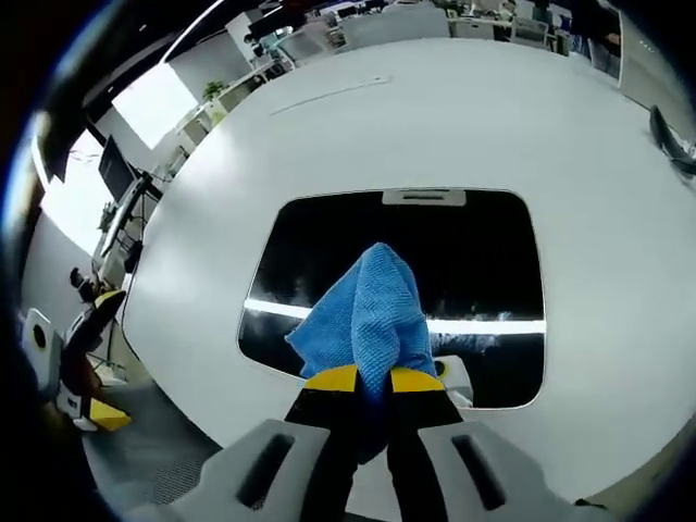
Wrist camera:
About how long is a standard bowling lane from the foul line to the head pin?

It is about 60 feet, or roughly 18 meters, long.

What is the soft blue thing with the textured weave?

A cloth

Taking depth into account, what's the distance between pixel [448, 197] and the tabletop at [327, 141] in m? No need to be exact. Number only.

0.19

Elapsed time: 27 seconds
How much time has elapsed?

27 seconds

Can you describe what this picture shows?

A gripper with yellow-tipped fingers holds a blue cloth over a glossy black panel on a white table in an office-like room.

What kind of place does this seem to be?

It looks like an indoor office or workspace with desks in the background.

